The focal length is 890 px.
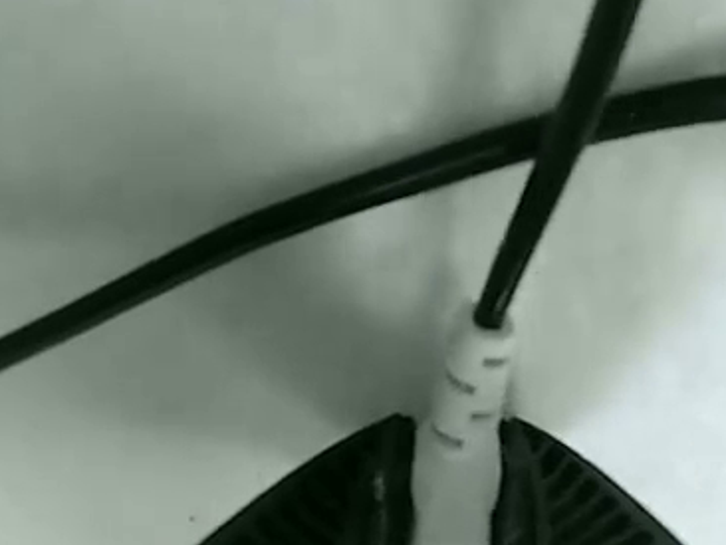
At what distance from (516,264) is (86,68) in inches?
2.30

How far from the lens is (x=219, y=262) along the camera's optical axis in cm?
12.3

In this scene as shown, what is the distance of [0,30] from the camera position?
0.384 feet

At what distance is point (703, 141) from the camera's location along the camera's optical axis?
10.4 centimetres

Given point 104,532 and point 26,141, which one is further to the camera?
point 104,532

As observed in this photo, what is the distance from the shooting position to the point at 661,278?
0.371 feet

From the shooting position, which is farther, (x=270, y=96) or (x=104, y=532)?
(x=104, y=532)

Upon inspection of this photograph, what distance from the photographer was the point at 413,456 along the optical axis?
12.1cm

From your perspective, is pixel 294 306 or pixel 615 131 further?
pixel 294 306

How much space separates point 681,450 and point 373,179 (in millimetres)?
60

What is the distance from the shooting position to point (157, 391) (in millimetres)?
143

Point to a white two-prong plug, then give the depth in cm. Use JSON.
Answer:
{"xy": [455, 494], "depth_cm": 11.4}

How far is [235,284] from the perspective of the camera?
0.429 feet

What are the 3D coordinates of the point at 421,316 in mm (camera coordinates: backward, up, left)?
(-128, -6, -8)

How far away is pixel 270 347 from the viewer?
0.14 metres

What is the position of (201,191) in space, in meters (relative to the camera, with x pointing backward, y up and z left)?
(-0.122, 0.010, 0.021)

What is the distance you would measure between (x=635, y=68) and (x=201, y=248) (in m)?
0.06

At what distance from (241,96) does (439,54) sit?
0.083ft
